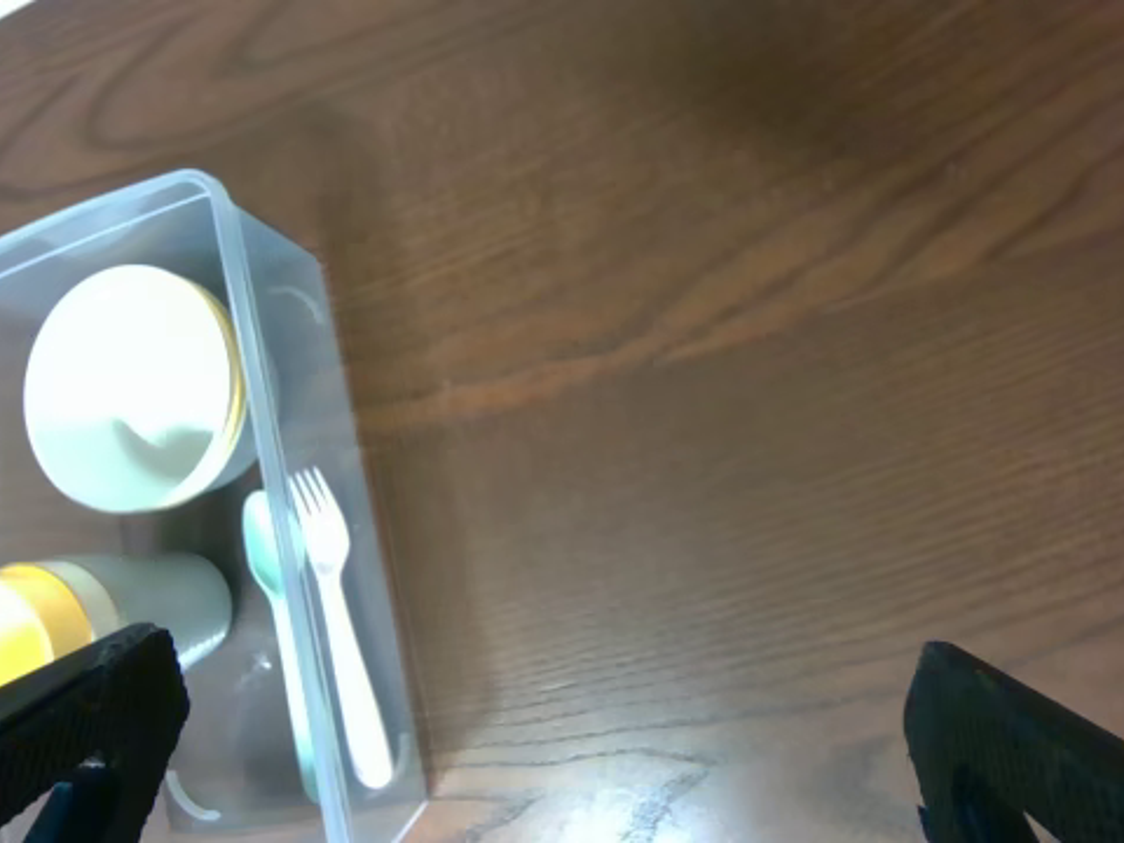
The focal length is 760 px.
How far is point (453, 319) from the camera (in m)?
0.384
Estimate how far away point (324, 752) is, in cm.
30.0
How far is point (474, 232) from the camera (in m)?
0.384
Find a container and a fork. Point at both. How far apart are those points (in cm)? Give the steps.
Container: at (169, 223), depth ≈ 33.3 cm
Fork: at (324, 528), depth ≈ 39.1 cm
Gap across the image ≈ 15.2 cm
Depth gap = 39.1 − 33.3 = 5.8 cm
Straight-line distance = √(gap across the image² + depth gap²) = √(15.2² + 5.8²) = 16.3 cm
